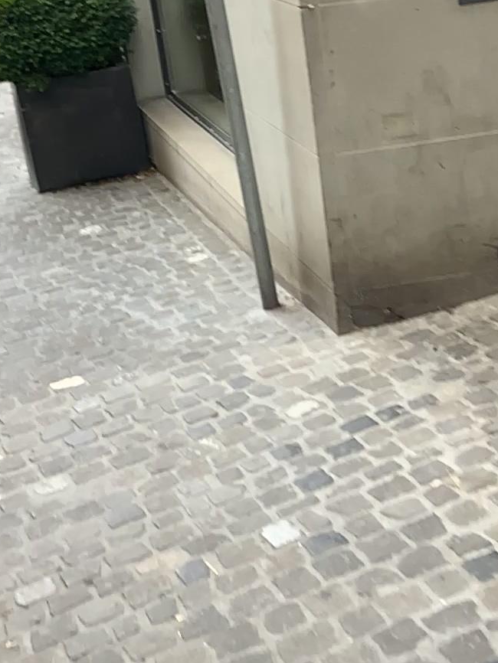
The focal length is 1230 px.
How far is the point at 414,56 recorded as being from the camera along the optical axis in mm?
3643

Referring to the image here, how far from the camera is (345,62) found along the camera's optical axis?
3653mm

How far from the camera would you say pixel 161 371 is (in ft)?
13.0

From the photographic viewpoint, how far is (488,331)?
372 cm

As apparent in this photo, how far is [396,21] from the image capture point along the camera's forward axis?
11.8 ft

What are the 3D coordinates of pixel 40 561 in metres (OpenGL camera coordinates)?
(-0.49, -0.55, -3.03)

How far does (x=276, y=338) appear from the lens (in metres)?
4.05

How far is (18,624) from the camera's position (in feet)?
9.14

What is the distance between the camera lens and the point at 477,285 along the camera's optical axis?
396 centimetres

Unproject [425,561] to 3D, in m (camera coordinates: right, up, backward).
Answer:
(0.38, -0.50, -2.68)

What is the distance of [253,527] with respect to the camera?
2.97m
